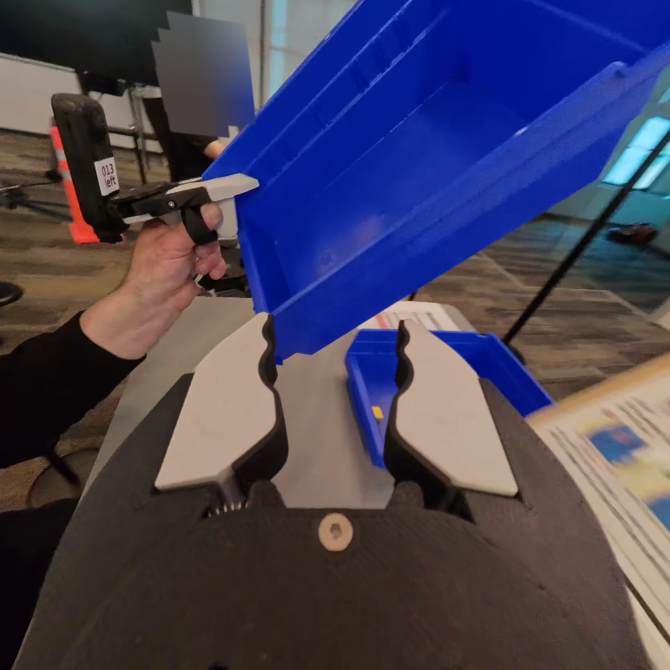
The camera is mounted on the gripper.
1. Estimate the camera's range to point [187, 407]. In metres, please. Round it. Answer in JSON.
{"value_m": 0.08}
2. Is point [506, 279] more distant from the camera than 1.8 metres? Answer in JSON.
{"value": true}
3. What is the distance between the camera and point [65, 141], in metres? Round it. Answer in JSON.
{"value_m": 0.25}
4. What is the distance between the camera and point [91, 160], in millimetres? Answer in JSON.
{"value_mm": 263}
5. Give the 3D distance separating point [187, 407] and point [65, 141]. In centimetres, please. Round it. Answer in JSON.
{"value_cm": 33}
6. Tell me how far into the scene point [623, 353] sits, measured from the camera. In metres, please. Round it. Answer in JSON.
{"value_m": 2.39}
